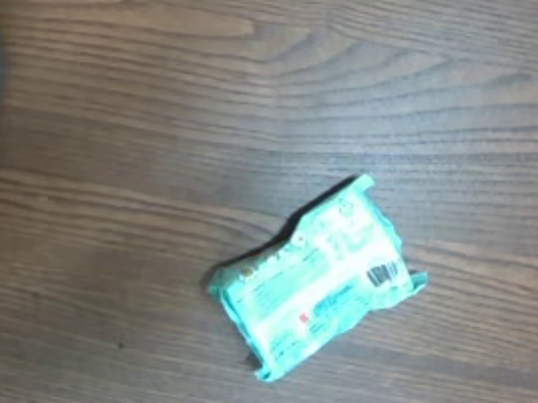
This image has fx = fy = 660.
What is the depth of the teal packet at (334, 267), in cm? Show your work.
Actual size ≈ 11.0 cm
Edge pixels: (237, 328), (394, 230)
Apparent size = √((394 − 237)² + (328 − 230)²) = 185 px
Distance from the camera = focal length × actual size ÷ apparent size = 660 × 11.0 ÷ 185 = 39.2 cm
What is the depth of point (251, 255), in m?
0.413
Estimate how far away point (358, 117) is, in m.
0.424
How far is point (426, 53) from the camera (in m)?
0.430
